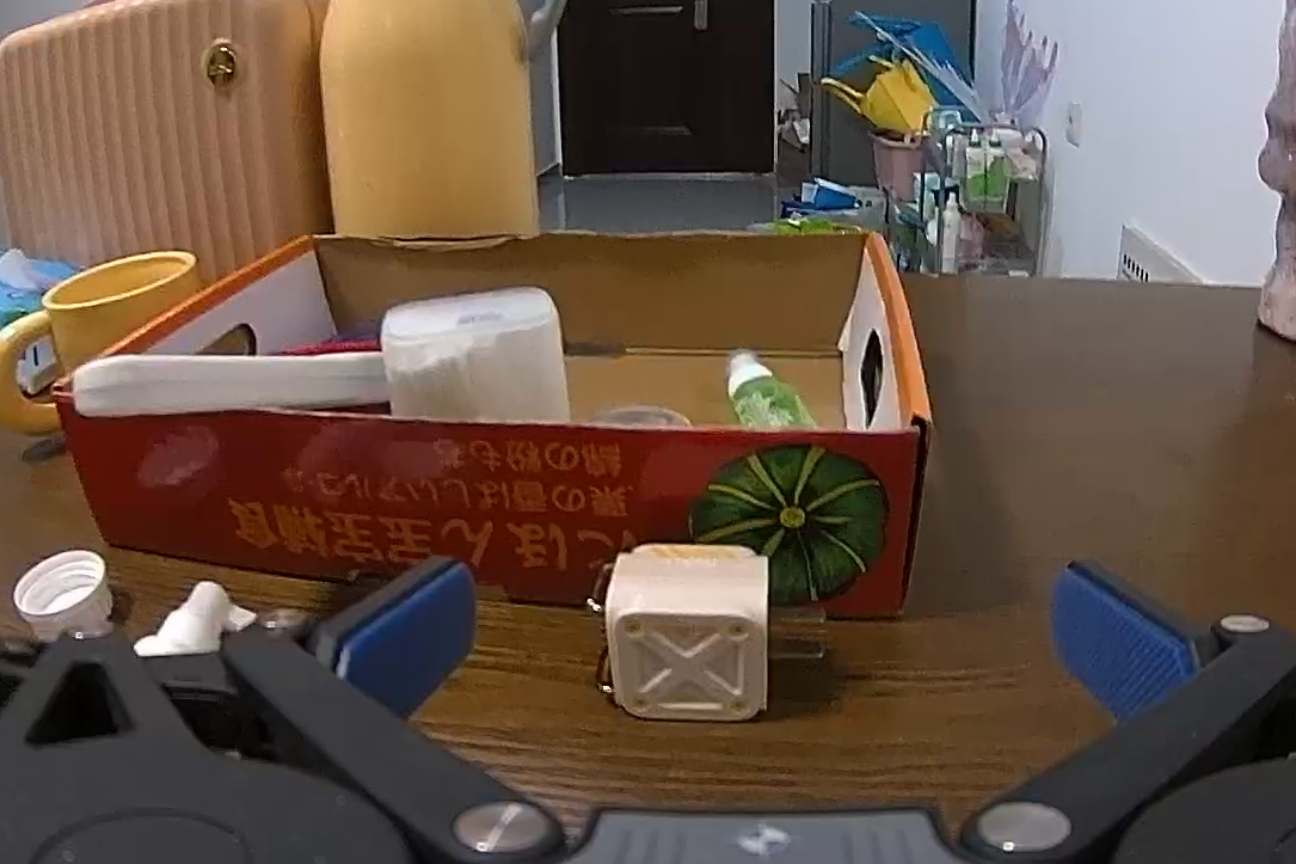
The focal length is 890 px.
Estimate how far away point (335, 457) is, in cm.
26.0
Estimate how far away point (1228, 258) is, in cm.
109.1
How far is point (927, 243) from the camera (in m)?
2.243
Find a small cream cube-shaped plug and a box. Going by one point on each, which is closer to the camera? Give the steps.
Small cream cube-shaped plug: at (688, 613), depth: about 22.2 cm
Box: at (323, 495), depth: about 26.7 cm
Comparison: 22.2 < 26.7
Closer: small cream cube-shaped plug
